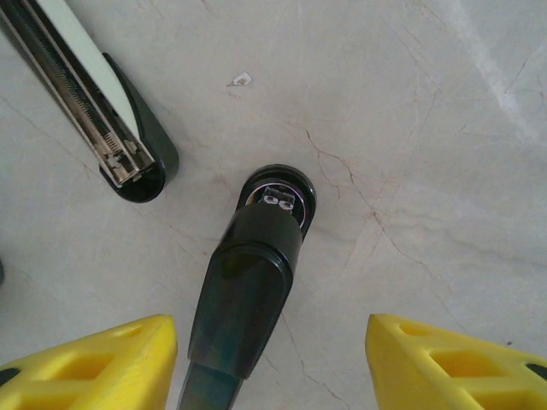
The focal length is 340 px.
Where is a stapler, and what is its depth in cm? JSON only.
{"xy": [122, 131], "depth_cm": 13.9}
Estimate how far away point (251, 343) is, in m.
0.108
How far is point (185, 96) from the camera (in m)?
0.157
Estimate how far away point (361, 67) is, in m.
0.146
